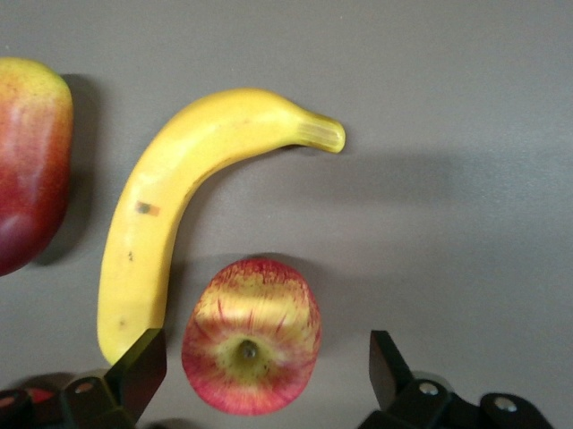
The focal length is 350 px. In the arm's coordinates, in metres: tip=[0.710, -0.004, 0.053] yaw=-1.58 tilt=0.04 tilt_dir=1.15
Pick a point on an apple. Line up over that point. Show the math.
Apple: at (252, 349)
Spot straight below the gripper: (267, 349)
Error right in the image ≈ -0.007 m
Error up in the image ≈ 0.001 m
Image right, in the arm's axes = (cos(yaw), sin(yaw)) = (cos(-1.58), sin(-1.58)) = (-0.009, -1.000)
Image up, in the arm's axes = (-sin(yaw), cos(yaw)) = (1.000, -0.009)
Move = error right × image right + error up × image up = -0.007 × (-0.009, -1.000) + 0.001 × (1.000, -0.009) = (0.001, 0.007) m
Target = tip + move = (0.710, -0.004) + (0.001, 0.007) = (0.711, 0.003) m
Length of the move = √(0.001² + 0.007²) = 0.007 m
Lined up before moving (within 0.02 m)? 0.007 < 0.02, so yes
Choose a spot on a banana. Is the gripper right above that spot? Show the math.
Banana: at (179, 214)
Spot straight below the gripper: (267, 349)
Error right in the image ≈ -0.050 m
Error up in the image ≈ 0.063 m
Image right, in the arm's axes = (cos(yaw), sin(yaw)) = (cos(-1.58), sin(-1.58)) = (-0.009, -1.000)
Image up, in the arm's axes = (-sin(yaw), cos(yaw)) = (1.000, -0.009)
Move = error right × image right + error up × image up = -0.050 × (-0.009, -1.000) + 0.063 × (1.000, -0.009) = (0.063, 0.049) m
Target = tip + move = (0.710, -0.004) + (0.063, 0.049) = (0.773, 0.045) m
Length of the move = √(0.063² + 0.049²) = 0.080 m
Lined up (within 0.02 m)? 0.080 ≥ 0.02, so no
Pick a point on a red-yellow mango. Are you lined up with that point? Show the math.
Red-yellow mango: at (31, 161)
Spot straight below the gripper: (267, 349)
Error right in the image ≈ -0.119 m
Error up in the image ≈ 0.092 m
Image right, in the arm's axes = (cos(yaw), sin(yaw)) = (cos(-1.58), sin(-1.58)) = (-0.009, -1.000)
Image up, in the arm's axes = (-sin(yaw), cos(yaw)) = (1.000, -0.009)
Move = error right × image right + error up × image up = -0.119 × (-0.009, -1.000) + 0.092 × (1.000, -0.009) = (0.093, 0.118) m
Target = tip + move = (0.710, -0.004) + (0.093, 0.118) = (0.803, 0.114) m
Length of the move = √(0.093² + 0.118²) = 0.150 m
Lined up (within 0.02 m)? 0.150 ≥ 0.02, so no
